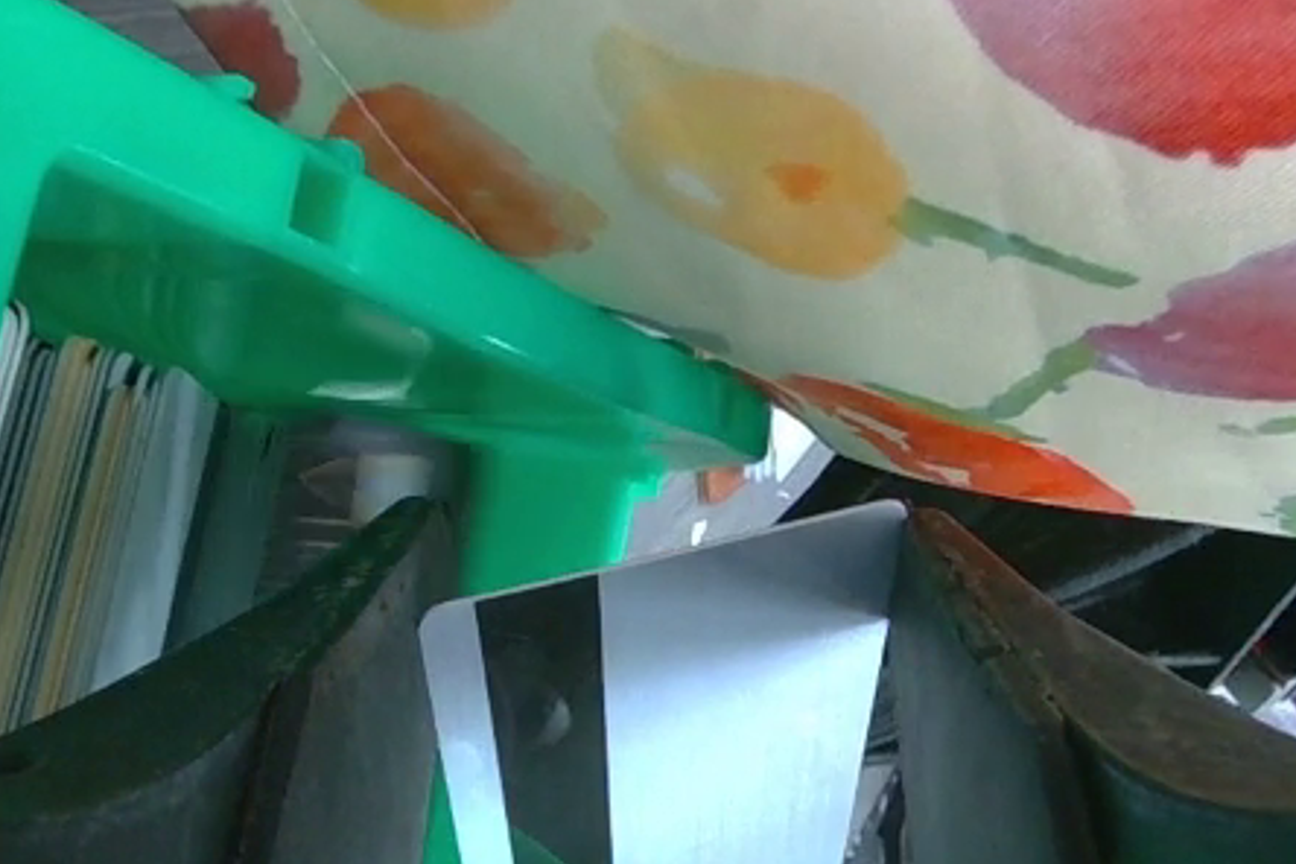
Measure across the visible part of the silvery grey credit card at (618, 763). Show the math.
Actual size ≈ 5.0 cm
Edge pixels: (450, 802), (871, 705)
Size in pixels = √((871 − 450)² + (802 − 705)²) = 432 px
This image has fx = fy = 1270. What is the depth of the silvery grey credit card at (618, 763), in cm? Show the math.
Distance from the camera = focal length × actual size ÷ size in pixels = 1270 × 5.0 ÷ 432 = 14.7 cm
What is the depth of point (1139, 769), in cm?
6.6
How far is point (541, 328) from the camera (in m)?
0.14
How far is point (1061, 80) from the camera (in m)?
0.10
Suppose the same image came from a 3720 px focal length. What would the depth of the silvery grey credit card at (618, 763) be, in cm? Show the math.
Distance from the camera = focal length × actual size ÷ size in pixels = 3720 × 5.0 ÷ 432 = 43.1 cm
